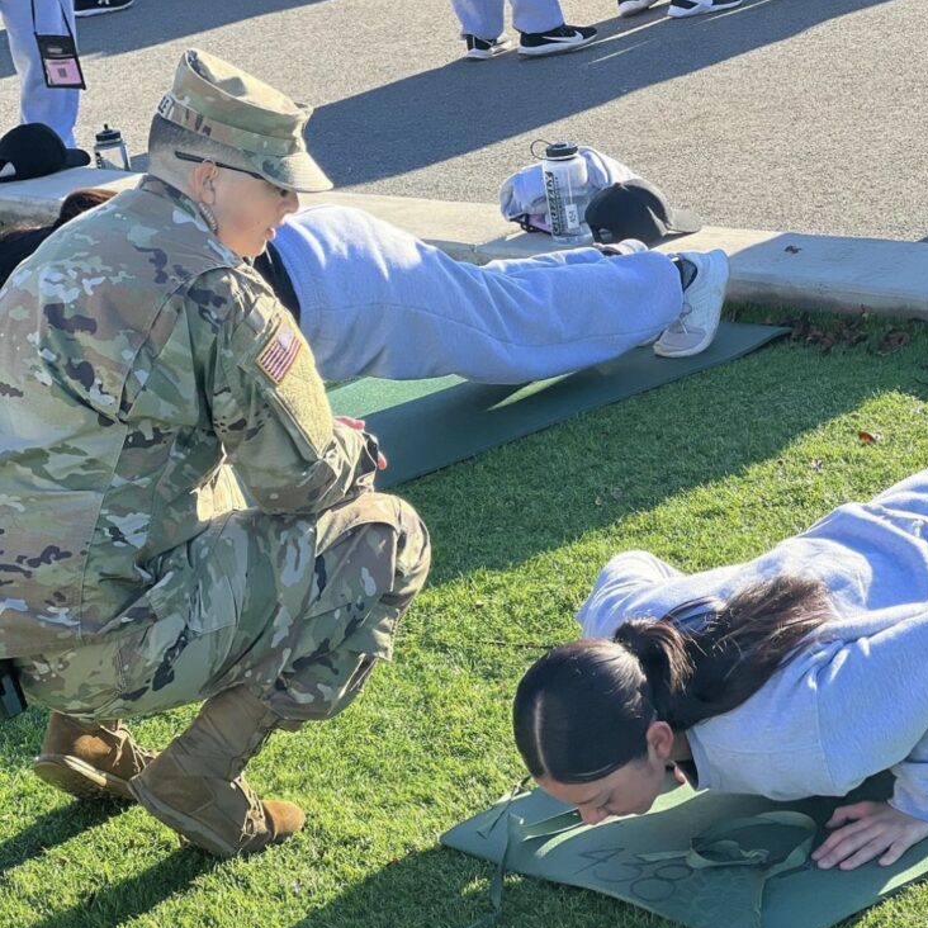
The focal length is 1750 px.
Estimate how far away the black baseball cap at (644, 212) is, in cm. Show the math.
Endpoints: (586, 219), (700, 227)
Physical span ≈ 35.3 cm
Span in pixels = √((700 - 586)² + (227 - 219)²) = 114 px
Depth = focal length × physical span / span in pixels = 1750 × 35.3 / 114 = 541.9 cm
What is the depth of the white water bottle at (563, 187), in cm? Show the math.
Endpoints: (561, 142), (574, 245)
Physical span ≈ 33.0 cm
Span in pixels = √((574 - 561)² + (245 - 142)²) = 104 px
Depth = focal length × physical span / span in pixels = 1750 × 33.0 / 104 = 555.3 cm
